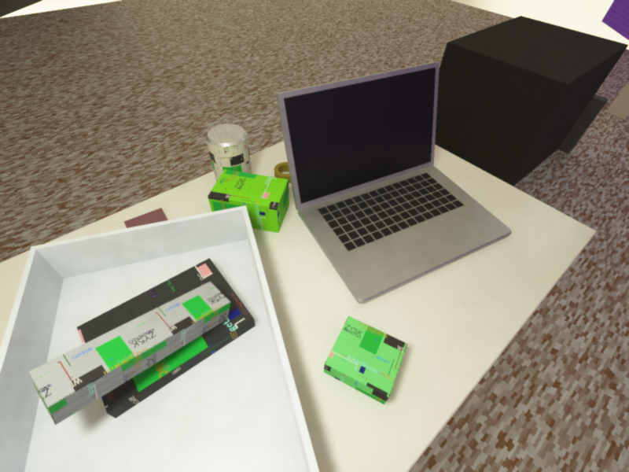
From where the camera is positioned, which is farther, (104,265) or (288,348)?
(104,265)

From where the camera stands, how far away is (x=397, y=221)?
60.4cm

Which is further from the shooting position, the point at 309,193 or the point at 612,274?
the point at 612,274

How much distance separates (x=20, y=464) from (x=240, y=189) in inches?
16.95

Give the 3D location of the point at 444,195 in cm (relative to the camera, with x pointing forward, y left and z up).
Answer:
(65.8, -25.9, 8.1)

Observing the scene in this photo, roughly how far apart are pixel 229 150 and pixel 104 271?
283 mm

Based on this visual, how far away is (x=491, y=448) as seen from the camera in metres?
0.958

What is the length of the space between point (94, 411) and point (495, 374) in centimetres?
114.7

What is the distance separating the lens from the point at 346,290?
518mm

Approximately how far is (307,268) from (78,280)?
1.163 feet

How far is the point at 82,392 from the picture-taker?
1.021 feet

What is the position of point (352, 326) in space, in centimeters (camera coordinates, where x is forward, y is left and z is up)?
(44.4, -5.1, -12.2)

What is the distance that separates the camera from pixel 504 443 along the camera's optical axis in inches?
38.12

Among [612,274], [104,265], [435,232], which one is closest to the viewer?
[104,265]

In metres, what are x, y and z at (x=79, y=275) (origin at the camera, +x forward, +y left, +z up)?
(0.515, 0.367, -0.062)

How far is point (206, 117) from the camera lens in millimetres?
2122

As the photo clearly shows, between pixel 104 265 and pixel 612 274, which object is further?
pixel 612 274

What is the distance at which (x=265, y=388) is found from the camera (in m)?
0.415

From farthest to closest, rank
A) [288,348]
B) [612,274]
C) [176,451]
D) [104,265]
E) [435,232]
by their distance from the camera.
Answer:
1. [612,274]
2. [435,232]
3. [104,265]
4. [288,348]
5. [176,451]

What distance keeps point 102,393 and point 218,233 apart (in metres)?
0.272

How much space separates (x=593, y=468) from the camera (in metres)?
0.935

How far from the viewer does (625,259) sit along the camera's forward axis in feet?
4.768

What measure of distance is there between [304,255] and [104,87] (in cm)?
255.3
